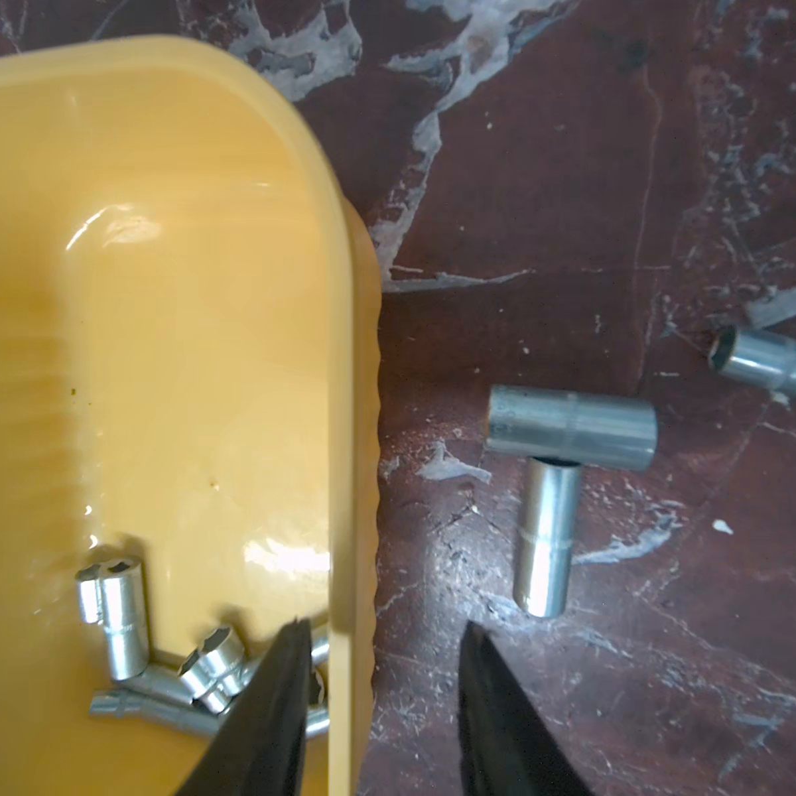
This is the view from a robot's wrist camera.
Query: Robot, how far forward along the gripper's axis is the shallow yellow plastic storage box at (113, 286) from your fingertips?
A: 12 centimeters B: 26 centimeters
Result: A
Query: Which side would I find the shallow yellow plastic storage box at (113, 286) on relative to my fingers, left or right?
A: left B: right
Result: A
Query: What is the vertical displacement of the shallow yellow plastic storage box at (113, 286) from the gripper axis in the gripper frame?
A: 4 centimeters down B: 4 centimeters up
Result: B
